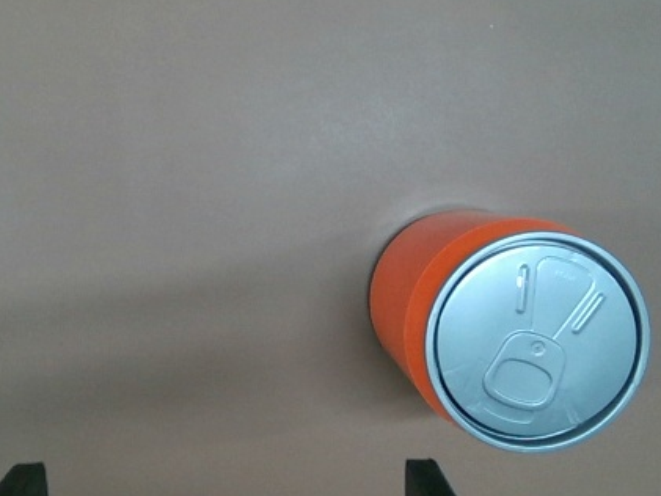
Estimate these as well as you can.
**How far is it from the spot at [383, 124] over to the spot at [239, 2] (cm)? Return JSON.**
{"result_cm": 19.6}

**What is the depth value of the spot at [393, 143] (cm)? Return JSON.**
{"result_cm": 64.7}

**In this picture, how far from the camera is the spot at [184, 233] (cm)? Return JSON.**
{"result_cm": 63.5}

**How far do you reckon the spot at [267, 104] is from the spot at [184, 233] (cm)? Return JSON.**
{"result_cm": 16.1}

**how far away is the spot at [38, 267] from the camera in this shot
Use cm. Return JSON.**
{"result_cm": 62.4}

**the depth at the spot at [485, 113] (cm)? Return JSON.**
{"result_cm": 65.3}

